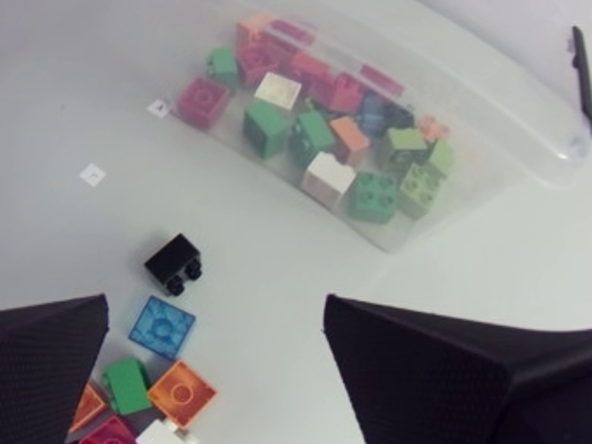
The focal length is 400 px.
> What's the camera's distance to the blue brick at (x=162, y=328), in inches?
8.9 inches
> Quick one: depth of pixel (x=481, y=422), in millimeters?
54 millimeters
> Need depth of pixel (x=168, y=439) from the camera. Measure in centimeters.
19.0 centimeters
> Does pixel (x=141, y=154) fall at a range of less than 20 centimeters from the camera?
No
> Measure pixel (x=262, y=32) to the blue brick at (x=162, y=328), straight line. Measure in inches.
7.0 inches
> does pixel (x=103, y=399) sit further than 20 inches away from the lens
No
